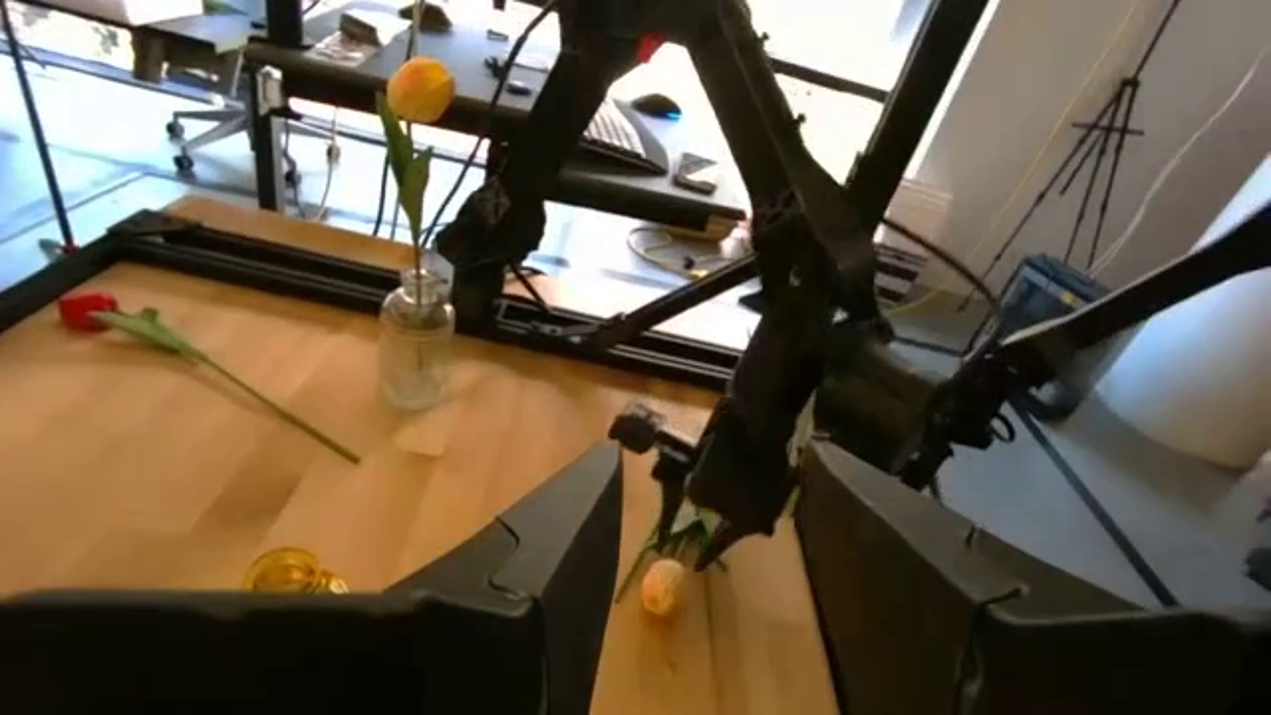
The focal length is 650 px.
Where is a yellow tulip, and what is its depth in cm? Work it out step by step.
Position in the image: (422, 82)
Endpoints: (397, 115), (443, 68)
Apparent span = √((443 − 397)² + (115 − 68)²) = 66 px
Real span ≈ 4.3 cm
Distance = focal length × real span ÷ apparent span = 650 × 4.3 ÷ 66 = 42.3 cm
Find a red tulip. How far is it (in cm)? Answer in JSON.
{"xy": [82, 304], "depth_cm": 56.6}
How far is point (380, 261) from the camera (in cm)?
78.6
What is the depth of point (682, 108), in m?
1.554
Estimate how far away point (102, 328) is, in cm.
57.4
